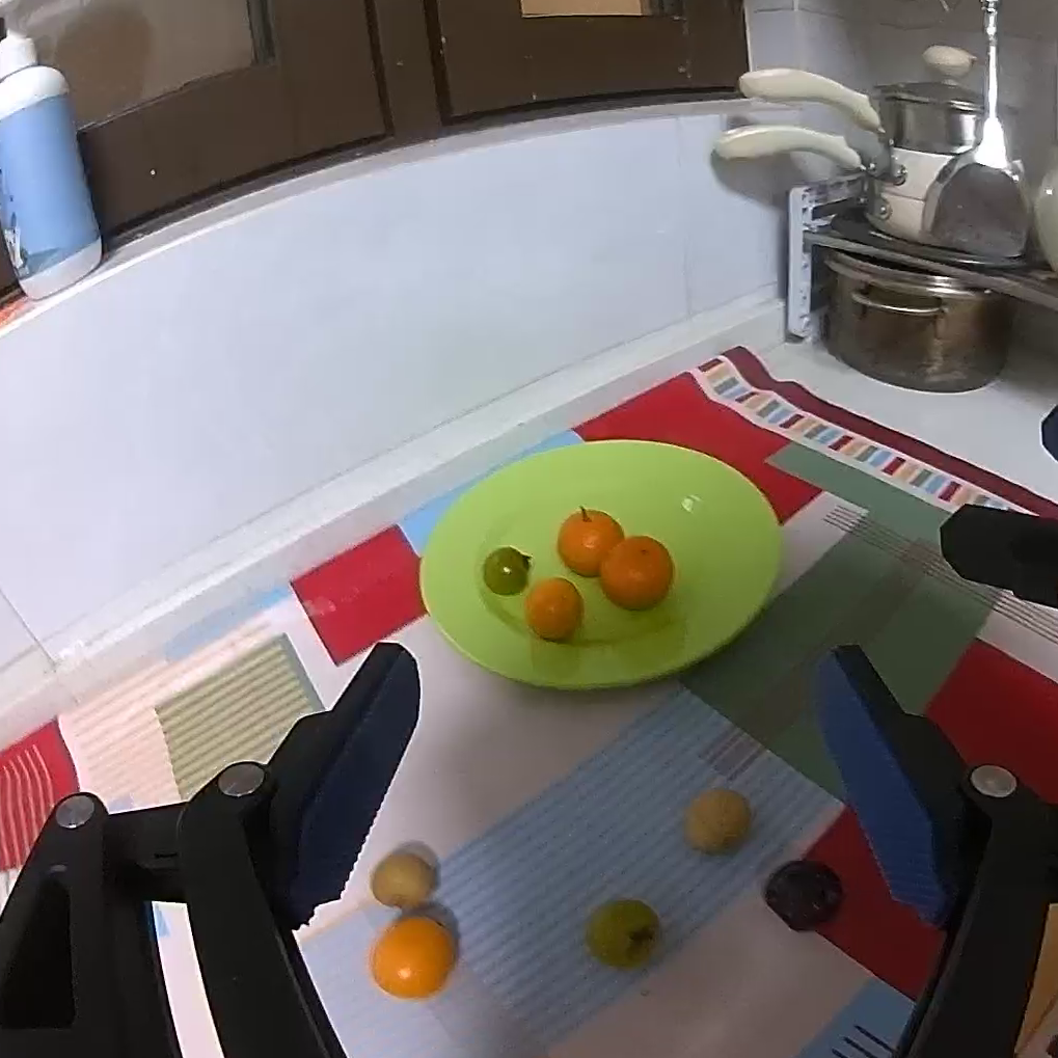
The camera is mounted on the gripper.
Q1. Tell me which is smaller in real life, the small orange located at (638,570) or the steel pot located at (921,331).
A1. the small orange

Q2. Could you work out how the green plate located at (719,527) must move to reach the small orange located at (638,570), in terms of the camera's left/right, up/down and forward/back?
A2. left by 0.052 metres, down by 0.019 metres, back by 0.056 metres

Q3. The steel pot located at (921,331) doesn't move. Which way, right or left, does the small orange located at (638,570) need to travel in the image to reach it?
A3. right

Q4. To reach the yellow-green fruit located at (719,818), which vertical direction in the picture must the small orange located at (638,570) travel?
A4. down

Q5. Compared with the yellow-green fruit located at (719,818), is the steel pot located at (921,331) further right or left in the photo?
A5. right

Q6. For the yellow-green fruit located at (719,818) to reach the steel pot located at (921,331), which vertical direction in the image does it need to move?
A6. up

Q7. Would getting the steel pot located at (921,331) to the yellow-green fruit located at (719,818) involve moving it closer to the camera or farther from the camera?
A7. closer

